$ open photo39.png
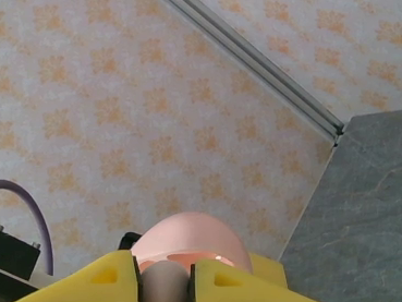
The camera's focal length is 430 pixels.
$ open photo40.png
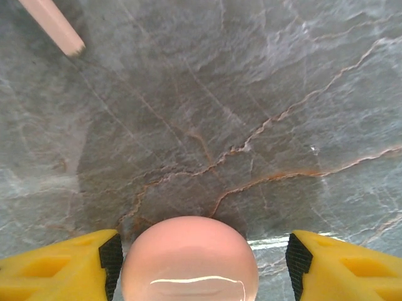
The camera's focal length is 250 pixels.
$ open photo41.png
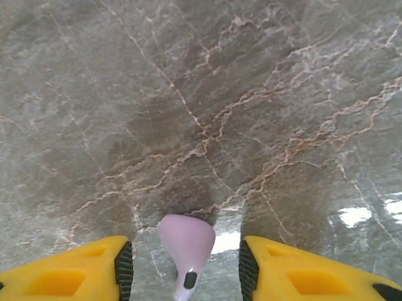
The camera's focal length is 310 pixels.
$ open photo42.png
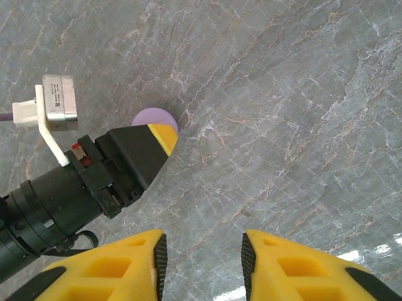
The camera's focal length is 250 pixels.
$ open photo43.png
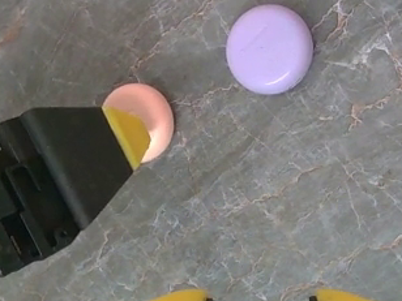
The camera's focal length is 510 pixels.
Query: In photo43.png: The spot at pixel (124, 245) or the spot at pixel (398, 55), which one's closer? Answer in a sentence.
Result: The spot at pixel (398, 55) sits closer.
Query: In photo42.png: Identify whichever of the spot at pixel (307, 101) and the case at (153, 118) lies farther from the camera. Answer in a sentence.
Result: The case at (153, 118) is the farther one.
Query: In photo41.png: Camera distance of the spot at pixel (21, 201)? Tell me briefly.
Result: Depth: 0.098 m.
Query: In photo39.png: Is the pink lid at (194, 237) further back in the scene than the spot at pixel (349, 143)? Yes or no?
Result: no
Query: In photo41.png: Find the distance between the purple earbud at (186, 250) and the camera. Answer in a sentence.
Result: The purple earbud at (186, 250) sits about 0.083 m away.
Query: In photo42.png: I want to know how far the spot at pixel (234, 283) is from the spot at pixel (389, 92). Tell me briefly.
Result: Roughly 0.248 m in a straight line.
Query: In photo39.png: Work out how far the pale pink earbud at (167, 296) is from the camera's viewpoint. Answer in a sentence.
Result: I'd say 0.085 m.
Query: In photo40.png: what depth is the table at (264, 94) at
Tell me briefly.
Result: 0.076 m.
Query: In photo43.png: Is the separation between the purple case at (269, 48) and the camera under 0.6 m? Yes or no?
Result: yes
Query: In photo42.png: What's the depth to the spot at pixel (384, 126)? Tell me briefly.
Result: About 0.213 m.
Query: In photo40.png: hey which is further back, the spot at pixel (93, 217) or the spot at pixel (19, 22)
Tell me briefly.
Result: The spot at pixel (93, 217).
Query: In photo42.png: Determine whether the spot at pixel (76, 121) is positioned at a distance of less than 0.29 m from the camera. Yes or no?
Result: yes
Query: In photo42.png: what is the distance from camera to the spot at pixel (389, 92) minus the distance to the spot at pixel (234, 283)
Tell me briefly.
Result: -0.068 m.
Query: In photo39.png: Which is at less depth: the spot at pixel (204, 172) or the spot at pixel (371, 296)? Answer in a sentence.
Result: That would be the spot at pixel (371, 296).
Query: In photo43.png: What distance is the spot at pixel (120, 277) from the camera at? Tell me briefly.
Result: 0.352 m, roughly.
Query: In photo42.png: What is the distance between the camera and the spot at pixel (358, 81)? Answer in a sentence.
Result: It's about 0.217 m away.
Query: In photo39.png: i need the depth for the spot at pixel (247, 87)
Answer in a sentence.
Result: The spot at pixel (247, 87) sits about 0.878 m away.
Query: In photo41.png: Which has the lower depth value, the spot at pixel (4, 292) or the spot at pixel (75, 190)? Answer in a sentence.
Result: It's the spot at pixel (4, 292).
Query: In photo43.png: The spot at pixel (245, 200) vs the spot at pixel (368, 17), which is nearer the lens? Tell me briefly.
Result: The spot at pixel (368, 17), I think.
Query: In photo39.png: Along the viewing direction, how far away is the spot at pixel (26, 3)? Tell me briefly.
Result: About 0.706 m from the camera.
